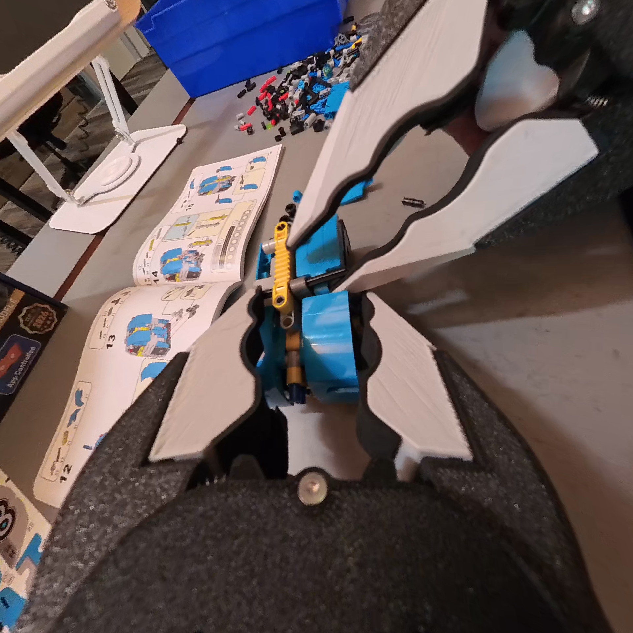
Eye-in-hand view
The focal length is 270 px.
nearest to cam (the open instruction booklet @ (205, 239)|the black pin @ (412, 202)) ... The black pin.
the blue bin @ (239, 41) ↔ the open instruction booklet @ (205, 239) distance ... 13.9 inches.
pixel (324, 220) range from camera ... 4.6 inches.
d_depth(the blue bin @ (239, 41), pixel (442, 412)) ... 12.4 inches.
